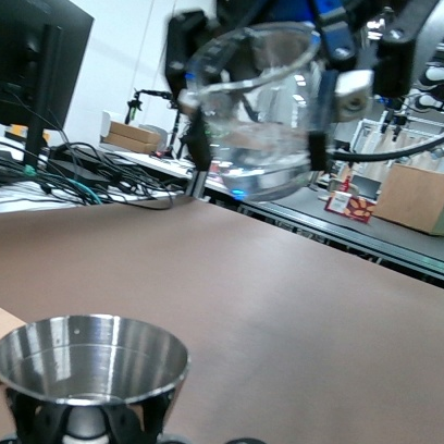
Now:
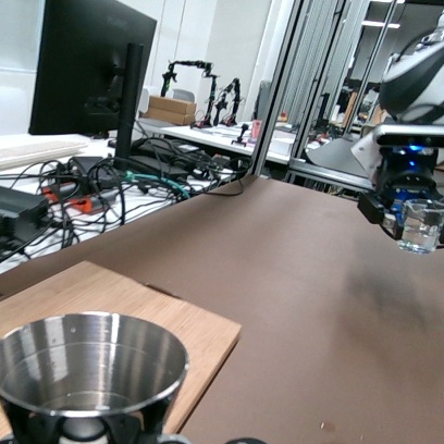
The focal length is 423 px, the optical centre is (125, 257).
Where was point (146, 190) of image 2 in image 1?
[48, 191]
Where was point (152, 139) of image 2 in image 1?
[77, 144]
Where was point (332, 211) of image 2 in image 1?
[268, 239]
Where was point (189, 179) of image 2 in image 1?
[112, 189]
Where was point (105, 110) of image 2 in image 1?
[15, 99]
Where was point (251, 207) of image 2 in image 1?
[171, 221]
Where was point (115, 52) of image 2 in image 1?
[31, 34]
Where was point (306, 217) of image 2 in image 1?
[232, 238]
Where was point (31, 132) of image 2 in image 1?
out of view
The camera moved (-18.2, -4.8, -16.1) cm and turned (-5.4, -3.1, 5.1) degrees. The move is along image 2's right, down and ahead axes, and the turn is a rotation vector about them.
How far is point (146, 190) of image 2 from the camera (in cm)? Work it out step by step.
Same point in image 1: (48, 191)
Lens distortion: small
Without the rotation = (48, 191) rotated by (5.4, 3.1, -5.1) degrees = (63, 156)
Disparity in x = 63 - 146 = -83 px
Pixels from centre = 63 - 125 = -62 px
Depth = (focal length × move right - pixels from centre × move ahead) / disparity = (423 × (-18.2) - (-62) × (-16.1)) / (-83) = (-7698.6 - 998.2) / (-83) = -8696.8 / (-83) = 104.8 cm
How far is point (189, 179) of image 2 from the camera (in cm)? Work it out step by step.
Same point in image 1: (112, 189)
Lens distortion: small
Without the rotation = (112, 189) rotated by (5.4, 3.1, -5.1) degrees = (127, 148)
Disparity in x = 127 - 189 = -62 px
Pixels from centre = 127 - 125 = 2 px
Depth = (focal length × move right - pixels from centre × move ahead) / disparity = (423 × (-18.2) - 2 × (-16.1)) / (-62) = (-7698.6 - (-32.2)) / (-62) = -7666.4 / (-62) = 123.7 cm
